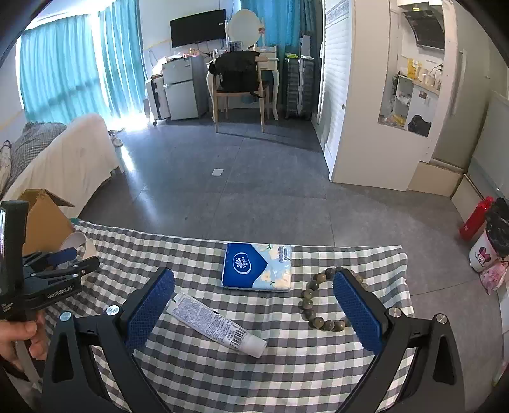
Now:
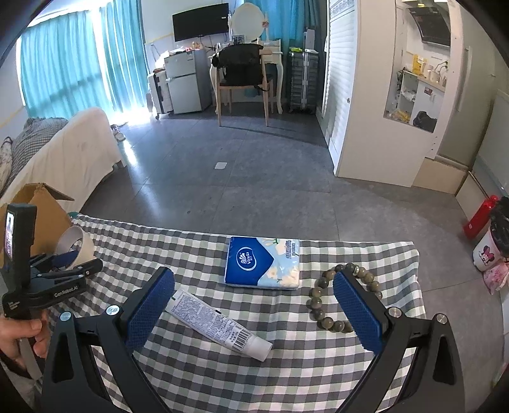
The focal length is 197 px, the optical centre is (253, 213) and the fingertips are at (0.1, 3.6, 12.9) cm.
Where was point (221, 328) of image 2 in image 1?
[219, 327]
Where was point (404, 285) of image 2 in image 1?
[392, 287]
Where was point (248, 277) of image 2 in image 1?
[244, 280]
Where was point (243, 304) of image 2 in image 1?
[239, 305]
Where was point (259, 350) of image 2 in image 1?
[254, 347]
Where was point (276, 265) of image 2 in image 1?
[270, 269]
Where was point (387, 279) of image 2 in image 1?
[376, 281]
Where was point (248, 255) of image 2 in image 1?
[243, 260]
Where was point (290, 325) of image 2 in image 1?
[284, 324]
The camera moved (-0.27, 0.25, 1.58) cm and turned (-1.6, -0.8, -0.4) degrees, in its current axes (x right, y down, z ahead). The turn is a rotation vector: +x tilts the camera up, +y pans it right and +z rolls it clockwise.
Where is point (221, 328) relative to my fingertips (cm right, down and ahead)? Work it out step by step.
Match in image 1: (219, 327)
Lens distortion: too large to triangulate
Depth ≈ 15.7 cm
Right of the camera ≈ -3.0 cm
Down from the camera ≈ 10.6 cm
Offset = (right, down, depth) - fingertips = (-3.0, 10.6, 15.7) - (0.1, 3.6, 12.9) = (-3.1, 7.0, 2.8) cm
Would the fingertips close on that exact spot? no
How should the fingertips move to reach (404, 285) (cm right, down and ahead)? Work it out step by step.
Match in image 1: (392, 287)
Lens distortion: too large to triangulate
Depth ≈ 15.7 cm
Right of the camera ≈ 16.5 cm
Down from the camera ≈ 7.9 cm
Offset = (right, down, depth) - fingertips = (16.5, 7.9, 15.7) - (0.1, 3.6, 12.9) = (16.4, 4.3, 2.8) cm
Would the fingertips close on that exact spot? no
